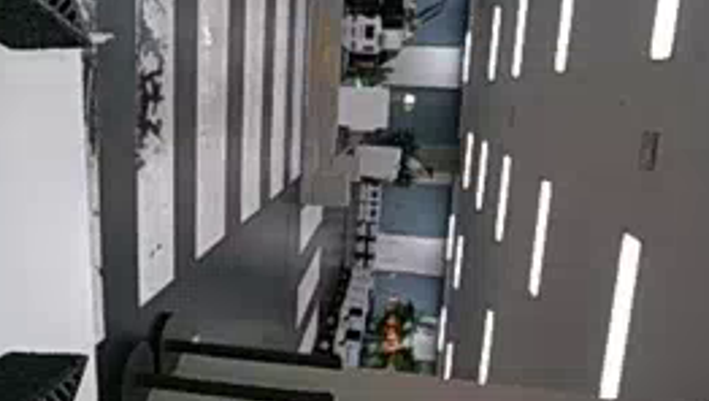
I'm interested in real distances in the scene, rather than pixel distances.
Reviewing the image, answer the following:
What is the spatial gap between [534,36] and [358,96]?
8.452 feet

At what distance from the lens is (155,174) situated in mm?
2600

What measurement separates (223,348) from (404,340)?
8.684m

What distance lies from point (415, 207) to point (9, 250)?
1445.5 centimetres

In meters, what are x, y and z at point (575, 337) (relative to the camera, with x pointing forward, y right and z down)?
(5.137, 1.847, 1.157)

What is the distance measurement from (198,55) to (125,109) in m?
0.879

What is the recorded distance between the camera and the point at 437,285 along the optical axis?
14750mm

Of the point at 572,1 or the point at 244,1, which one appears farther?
the point at 572,1

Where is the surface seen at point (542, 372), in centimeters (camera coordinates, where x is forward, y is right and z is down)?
(600.4, 184.8, 170.8)

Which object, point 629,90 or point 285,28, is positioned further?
point 285,28

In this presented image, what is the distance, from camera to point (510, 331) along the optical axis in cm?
757.5

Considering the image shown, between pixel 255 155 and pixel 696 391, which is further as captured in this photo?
pixel 255 155

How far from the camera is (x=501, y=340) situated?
26.260 feet

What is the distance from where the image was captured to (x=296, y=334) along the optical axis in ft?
23.969

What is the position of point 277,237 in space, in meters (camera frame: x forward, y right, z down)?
(5.610, -0.749, 0.352)

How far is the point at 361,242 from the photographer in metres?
15.061

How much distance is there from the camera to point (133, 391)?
2448 millimetres

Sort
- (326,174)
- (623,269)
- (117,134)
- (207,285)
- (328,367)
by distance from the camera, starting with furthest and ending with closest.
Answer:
1. (326,174)
2. (623,269)
3. (207,285)
4. (328,367)
5. (117,134)

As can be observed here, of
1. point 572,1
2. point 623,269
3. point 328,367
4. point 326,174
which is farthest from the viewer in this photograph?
point 326,174

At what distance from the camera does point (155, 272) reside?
2679 mm

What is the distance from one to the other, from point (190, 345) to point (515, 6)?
792.6 centimetres

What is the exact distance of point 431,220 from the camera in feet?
48.514

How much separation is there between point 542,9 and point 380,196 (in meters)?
8.105
